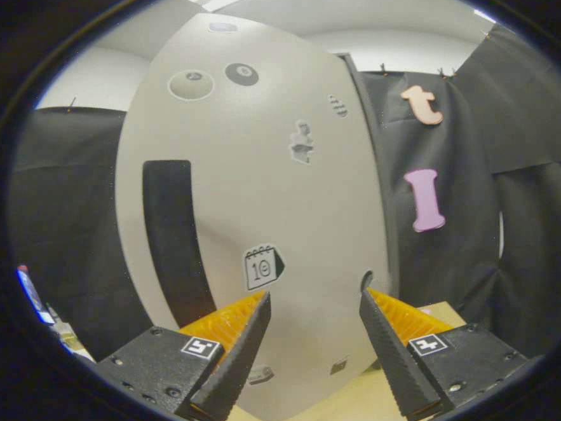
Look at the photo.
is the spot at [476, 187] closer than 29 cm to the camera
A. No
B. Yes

A

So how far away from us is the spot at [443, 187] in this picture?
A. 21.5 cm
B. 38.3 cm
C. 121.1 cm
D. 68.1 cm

D

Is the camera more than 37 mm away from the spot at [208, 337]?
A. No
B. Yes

B

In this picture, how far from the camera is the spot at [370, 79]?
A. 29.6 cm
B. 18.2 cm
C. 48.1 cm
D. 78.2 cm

D

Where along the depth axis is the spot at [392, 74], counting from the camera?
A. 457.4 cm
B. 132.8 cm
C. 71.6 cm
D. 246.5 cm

C

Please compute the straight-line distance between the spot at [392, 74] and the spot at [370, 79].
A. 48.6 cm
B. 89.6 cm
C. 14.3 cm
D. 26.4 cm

C

